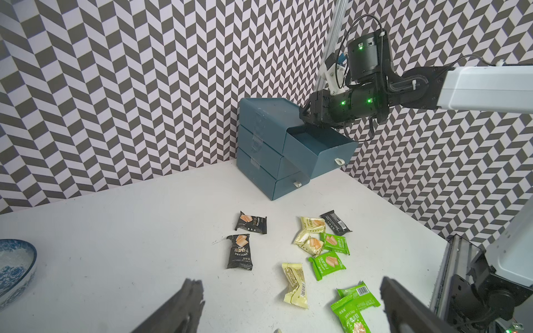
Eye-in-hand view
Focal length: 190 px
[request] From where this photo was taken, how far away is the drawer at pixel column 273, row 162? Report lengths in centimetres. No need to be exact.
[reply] 52 centimetres
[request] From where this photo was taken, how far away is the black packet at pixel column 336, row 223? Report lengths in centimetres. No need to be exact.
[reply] 56 centimetres
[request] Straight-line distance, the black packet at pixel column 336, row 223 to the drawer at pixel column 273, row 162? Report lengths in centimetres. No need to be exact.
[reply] 25 centimetres
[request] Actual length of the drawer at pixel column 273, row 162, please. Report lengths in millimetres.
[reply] 205 millimetres
